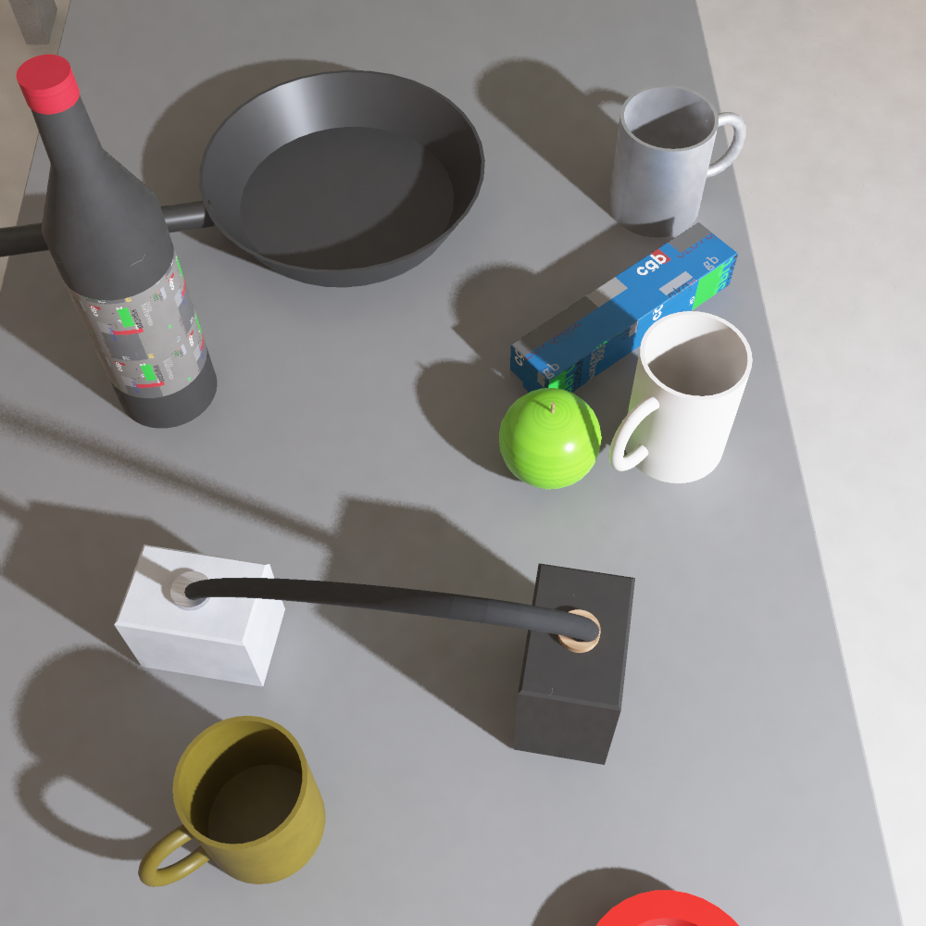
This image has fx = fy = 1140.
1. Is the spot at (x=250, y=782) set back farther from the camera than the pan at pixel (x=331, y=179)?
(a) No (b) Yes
a
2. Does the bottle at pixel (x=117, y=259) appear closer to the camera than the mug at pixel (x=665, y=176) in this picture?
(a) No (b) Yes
b
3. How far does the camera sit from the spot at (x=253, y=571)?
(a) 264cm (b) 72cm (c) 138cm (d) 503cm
b
